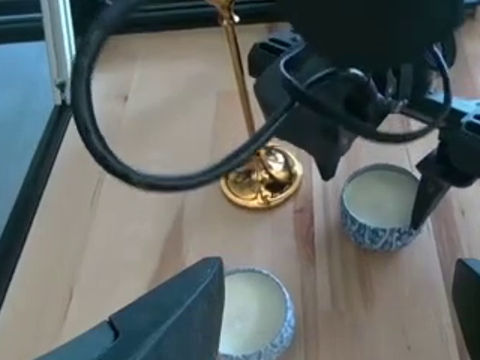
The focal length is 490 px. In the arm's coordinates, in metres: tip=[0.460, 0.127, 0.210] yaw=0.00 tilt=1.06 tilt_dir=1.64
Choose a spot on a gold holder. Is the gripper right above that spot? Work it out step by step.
Gold holder: pixel (264, 183)
Going straight down, the gripper lands: below the picture
Offset right in the picture ≈ -0.064 m
Offset up in the picture ≈ 0.197 m
Picture right, in the arm's axes = (cos(yaw), sin(yaw)) = (cos(0.00), sin(0.00)) = (1.000, 0.000)
Picture up, in the arm's axes = (-sin(yaw), cos(yaw)) = (0.000, 1.000)
Move = offset right × picture right + offset up × picture up = -0.064 × (1.000, 0.000) + 0.197 × (0.000, 1.000) = (-0.064, 0.197) m
Goal = tip + move = (0.460, 0.127) + (-0.064, 0.197) = (0.396, 0.324) m
Length of the move = √((-0.064)² + 0.197²) = 0.207 m
Lined up (within 0.02 m)? 0.207 ≥ 0.02, so no
